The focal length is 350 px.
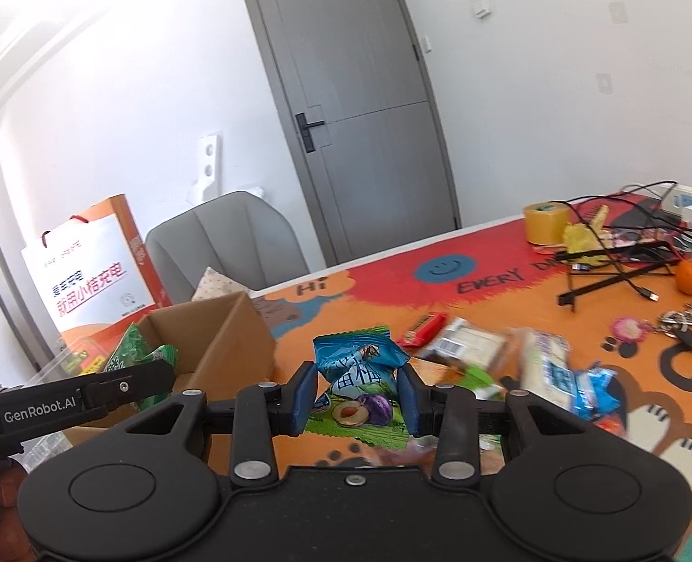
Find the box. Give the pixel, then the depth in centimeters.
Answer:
[225, 347], 28.3 centimeters

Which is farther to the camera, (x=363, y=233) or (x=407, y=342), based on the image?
(x=363, y=233)

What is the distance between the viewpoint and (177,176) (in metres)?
1.797

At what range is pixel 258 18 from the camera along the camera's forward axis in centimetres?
149.6

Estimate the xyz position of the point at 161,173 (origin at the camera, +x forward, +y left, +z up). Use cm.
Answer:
(177.7, 109.1, 63.3)

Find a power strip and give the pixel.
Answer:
(681, 200)

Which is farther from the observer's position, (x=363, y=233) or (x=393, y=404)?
(x=363, y=233)

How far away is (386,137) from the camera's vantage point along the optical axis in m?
1.841

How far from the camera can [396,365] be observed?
5.18 inches

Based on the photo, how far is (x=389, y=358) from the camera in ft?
0.439

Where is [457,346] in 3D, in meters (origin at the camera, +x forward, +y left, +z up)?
(0.295, -0.099, -0.059)

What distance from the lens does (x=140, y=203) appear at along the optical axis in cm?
182.3

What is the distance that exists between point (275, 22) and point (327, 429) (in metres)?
2.085

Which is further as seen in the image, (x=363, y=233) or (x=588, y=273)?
(x=363, y=233)

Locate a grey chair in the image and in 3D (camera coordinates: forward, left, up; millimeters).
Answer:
(225, 240), at (1009, 366, 123)

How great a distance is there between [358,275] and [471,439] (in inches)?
19.81

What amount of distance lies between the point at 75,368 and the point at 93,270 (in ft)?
0.542

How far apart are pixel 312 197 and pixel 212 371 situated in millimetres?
1770

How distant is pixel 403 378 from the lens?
0.390 feet

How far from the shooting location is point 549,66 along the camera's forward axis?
2.402 feet
